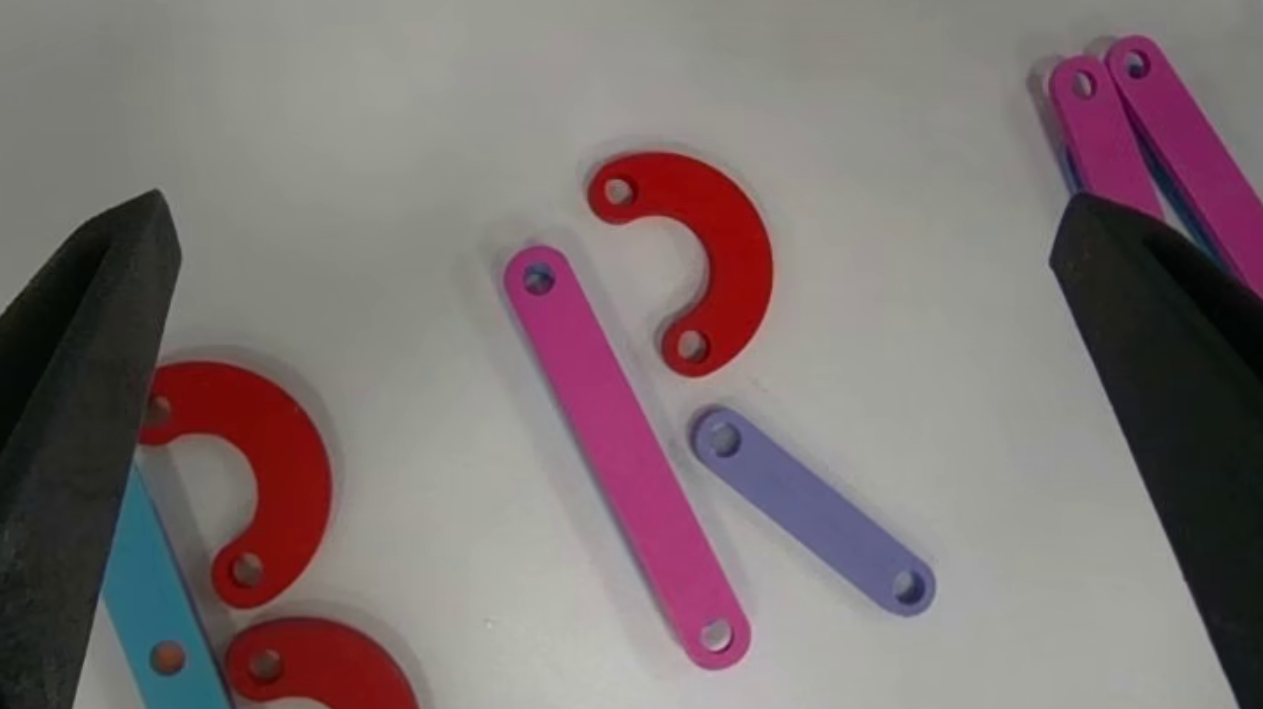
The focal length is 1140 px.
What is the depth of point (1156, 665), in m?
0.35
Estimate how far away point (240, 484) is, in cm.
32.0
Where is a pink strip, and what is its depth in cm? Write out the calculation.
Pixel: (621, 449)
Edge pixels: (522, 251), (729, 664)
Size in the image = √((729 - 522)² + (664 - 251)²) = 462 px
Actual size ≈ 13.1 cm
Distance from the camera = focal length · actual size / size in the image = 1140 · 13.1 / 462 = 32.3 cm
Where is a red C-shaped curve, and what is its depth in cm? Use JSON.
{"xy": [653, 185], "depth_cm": 34.2}
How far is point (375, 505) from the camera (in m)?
0.33
